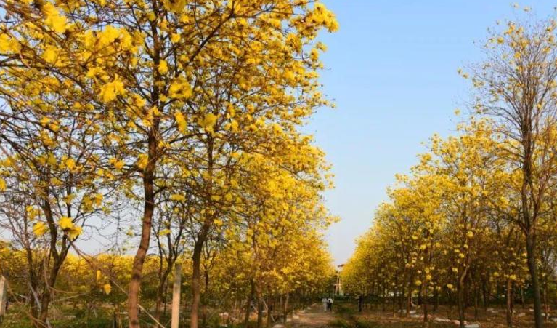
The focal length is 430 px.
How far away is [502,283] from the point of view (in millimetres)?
34822

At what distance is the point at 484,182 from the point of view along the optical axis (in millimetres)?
16075

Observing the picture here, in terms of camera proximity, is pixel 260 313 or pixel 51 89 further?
pixel 260 313

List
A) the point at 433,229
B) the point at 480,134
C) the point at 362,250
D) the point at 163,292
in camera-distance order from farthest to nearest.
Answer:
the point at 362,250 > the point at 163,292 > the point at 433,229 > the point at 480,134

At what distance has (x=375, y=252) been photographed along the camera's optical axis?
128 ft

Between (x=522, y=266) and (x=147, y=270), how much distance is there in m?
26.8

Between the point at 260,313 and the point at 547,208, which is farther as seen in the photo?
the point at 260,313

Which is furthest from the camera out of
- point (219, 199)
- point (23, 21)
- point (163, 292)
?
point (163, 292)

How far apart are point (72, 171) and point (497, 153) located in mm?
11319

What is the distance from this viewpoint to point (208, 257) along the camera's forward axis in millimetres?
17991

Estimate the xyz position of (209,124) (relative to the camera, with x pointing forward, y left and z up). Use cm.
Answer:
(435, 68, 39)

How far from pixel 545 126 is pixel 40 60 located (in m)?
12.1

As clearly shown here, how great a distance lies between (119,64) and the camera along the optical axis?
20.5ft

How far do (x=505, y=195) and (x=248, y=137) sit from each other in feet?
48.3

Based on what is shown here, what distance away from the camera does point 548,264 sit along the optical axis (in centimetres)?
2435

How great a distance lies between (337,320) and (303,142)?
2660 cm

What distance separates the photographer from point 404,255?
2920 centimetres

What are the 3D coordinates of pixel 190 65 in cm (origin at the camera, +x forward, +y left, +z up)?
(639, 127, 142)

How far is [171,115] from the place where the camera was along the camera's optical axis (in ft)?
16.1

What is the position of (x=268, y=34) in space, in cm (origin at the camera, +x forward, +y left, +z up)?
(612, 13, 180)

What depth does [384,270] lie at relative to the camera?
40111 millimetres

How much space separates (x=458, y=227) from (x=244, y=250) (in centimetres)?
1156

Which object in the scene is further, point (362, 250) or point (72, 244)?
point (362, 250)
